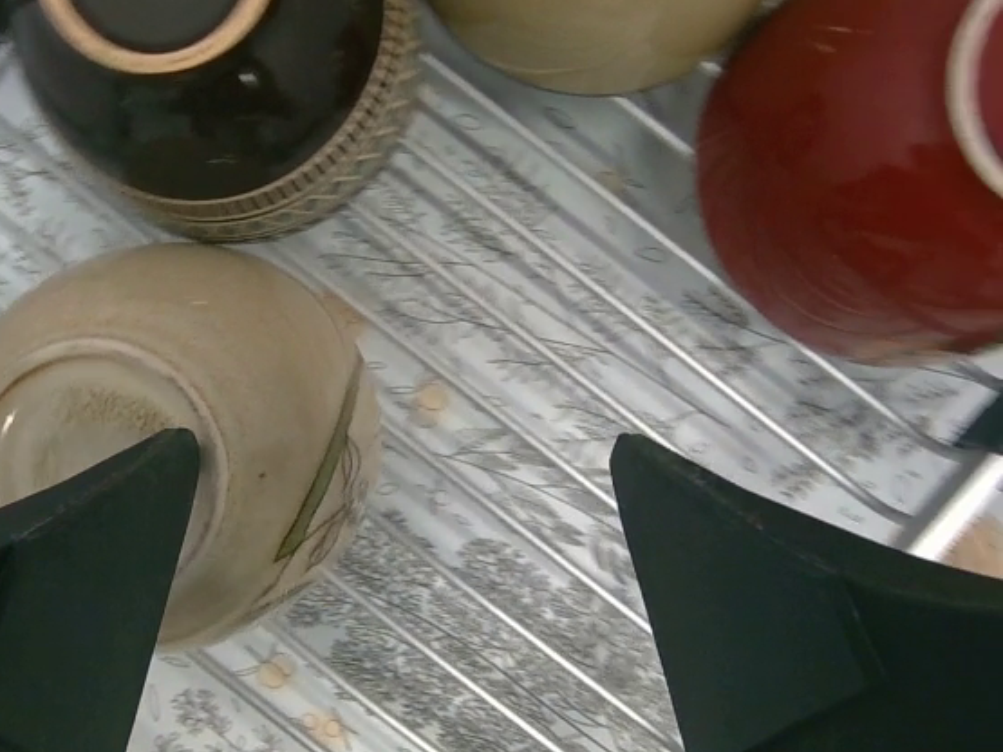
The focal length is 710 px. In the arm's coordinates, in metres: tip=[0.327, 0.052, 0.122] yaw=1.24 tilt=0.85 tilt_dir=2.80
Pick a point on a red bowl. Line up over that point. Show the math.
Red bowl: pixel (852, 131)
Where the gripper would land: (406, 407)
Error right in the picture: about 0.098 m
Error up in the picture: about 0.069 m
Picture right, in the arm's axes = (cos(yaw), sin(yaw)) = (cos(1.24), sin(1.24)) = (0.325, 0.946)
Picture up, in the arm's axes = (-sin(yaw), cos(yaw)) = (-0.946, 0.325)
Move = error right * picture right + error up * picture up = 0.098 * (0.325, 0.946) + 0.069 * (-0.946, 0.325) = (-0.033, 0.115) m
Goal = tip + move = (0.327, 0.052) + (-0.033, 0.115) = (0.294, 0.167) m
Length of the move = sqrt((-0.033)^2 + 0.115^2) = 0.120 m
Already lined up (within 0.02 m)? 0.120 >= 0.02, so no
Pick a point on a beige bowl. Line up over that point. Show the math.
Beige bowl: pixel (145, 340)
Where the gripper would land: (406, 407)
Error right in the picture: about -0.055 m
Error up in the picture: about 0.022 m
Picture right, in the arm's axes = (cos(yaw), sin(yaw)) = (cos(1.24), sin(1.24)) = (0.325, 0.946)
Picture up, in the arm's axes = (-sin(yaw), cos(yaw)) = (-0.946, 0.325)
Move = error right * picture right + error up * picture up = -0.055 * (0.325, 0.946) + 0.022 * (-0.946, 0.325) = (-0.039, -0.045) m
Goal = tip + move = (0.327, 0.052) + (-0.039, -0.045) = (0.288, 0.007) m
Length of the move = sqrt((-0.039)^2 + (-0.045)^2) = 0.060 m
Already lined up (within 0.02 m)? 0.060 >= 0.02, so no
